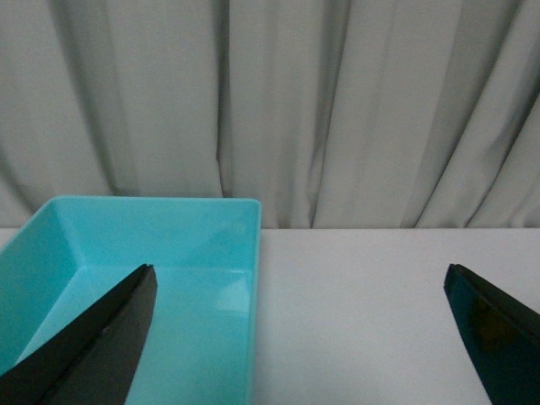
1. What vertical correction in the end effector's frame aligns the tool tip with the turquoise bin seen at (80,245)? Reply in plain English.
The TCP, moving up or down in the gripper frame to center on the turquoise bin seen at (80,245), needs to go 21.1 cm down.
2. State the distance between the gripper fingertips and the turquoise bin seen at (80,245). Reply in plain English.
The turquoise bin sits 41.7 cm from the gripper's fingertips.
